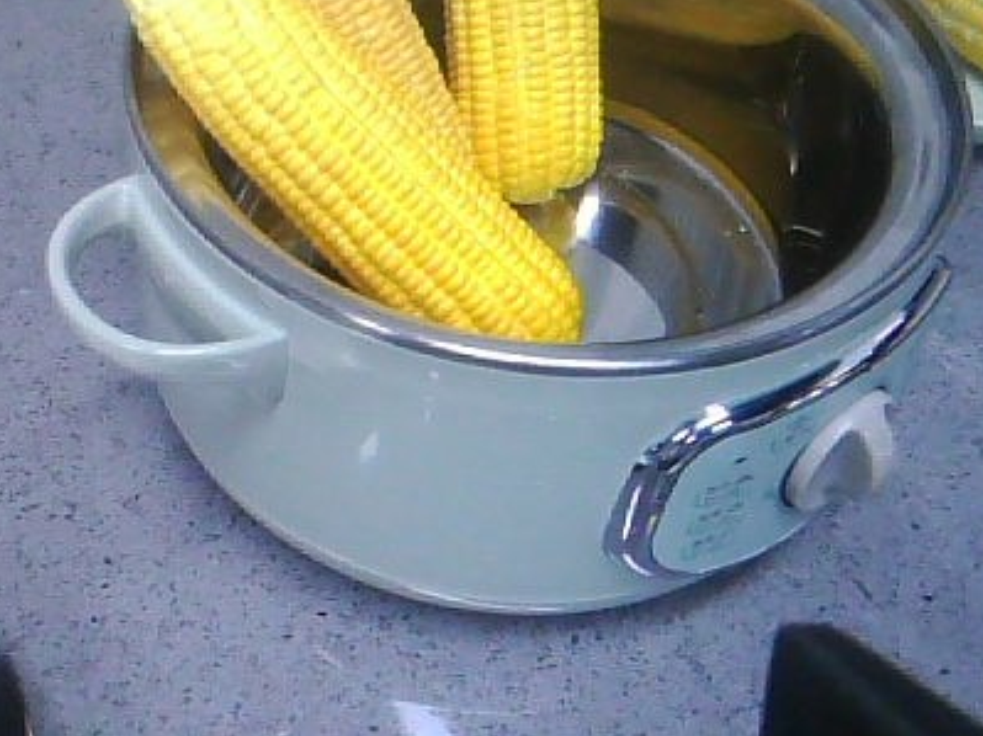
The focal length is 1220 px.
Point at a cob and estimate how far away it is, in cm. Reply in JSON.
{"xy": [400, 212], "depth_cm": 34.0}
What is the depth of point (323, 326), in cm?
29.5
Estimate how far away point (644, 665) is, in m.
0.389
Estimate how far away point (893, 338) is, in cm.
31.7
